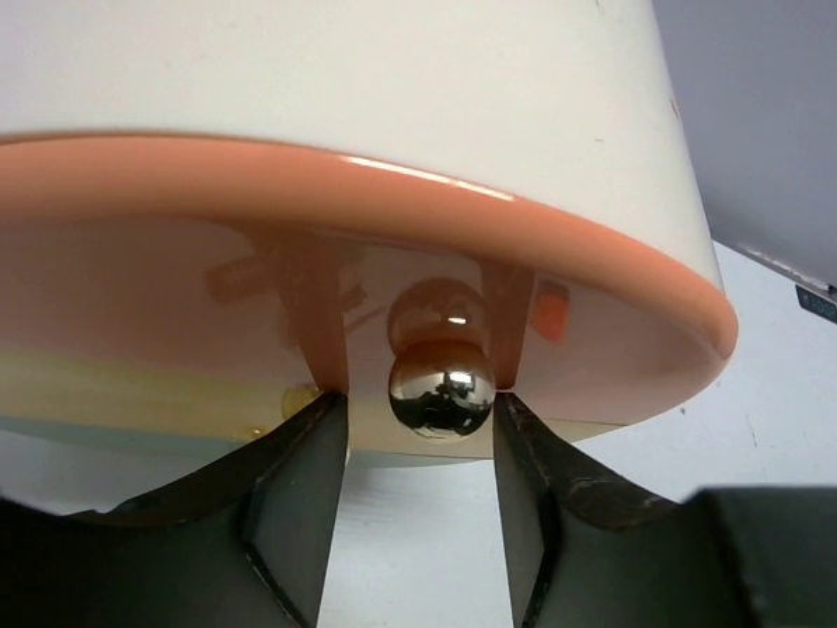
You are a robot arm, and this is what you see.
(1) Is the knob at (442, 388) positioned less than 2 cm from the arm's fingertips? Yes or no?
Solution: No
